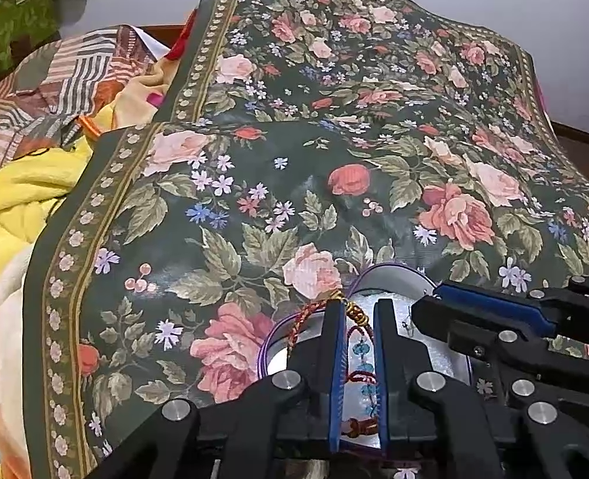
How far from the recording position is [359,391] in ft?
0.479

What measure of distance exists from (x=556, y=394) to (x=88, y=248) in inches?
9.33

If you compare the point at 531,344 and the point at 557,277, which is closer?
the point at 531,344

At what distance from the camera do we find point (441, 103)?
1.288 feet

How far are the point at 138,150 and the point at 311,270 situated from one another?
6.69 inches

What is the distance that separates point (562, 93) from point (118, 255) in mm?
2134

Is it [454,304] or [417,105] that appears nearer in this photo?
[454,304]

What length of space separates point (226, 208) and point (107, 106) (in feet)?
1.238

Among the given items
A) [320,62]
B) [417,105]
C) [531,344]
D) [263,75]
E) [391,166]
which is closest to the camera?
[531,344]

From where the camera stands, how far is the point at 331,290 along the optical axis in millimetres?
203

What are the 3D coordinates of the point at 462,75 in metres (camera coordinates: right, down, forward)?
(0.298, -0.301, 0.555)

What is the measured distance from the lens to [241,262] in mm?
208

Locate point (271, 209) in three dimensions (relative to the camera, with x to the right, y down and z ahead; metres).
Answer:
(-0.015, -0.019, 0.228)

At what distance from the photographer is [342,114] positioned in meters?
0.416

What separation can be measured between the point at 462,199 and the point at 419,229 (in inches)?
2.07

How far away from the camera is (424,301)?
0.468 feet

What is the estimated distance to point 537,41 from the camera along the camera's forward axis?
1.227 meters

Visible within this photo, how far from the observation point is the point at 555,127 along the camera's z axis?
1.602 metres

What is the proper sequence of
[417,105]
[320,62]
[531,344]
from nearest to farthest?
[531,344], [417,105], [320,62]

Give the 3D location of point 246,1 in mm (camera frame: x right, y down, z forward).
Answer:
(-94, -372, 481)

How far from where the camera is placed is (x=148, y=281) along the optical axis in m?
0.186

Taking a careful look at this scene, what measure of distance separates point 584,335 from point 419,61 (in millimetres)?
562
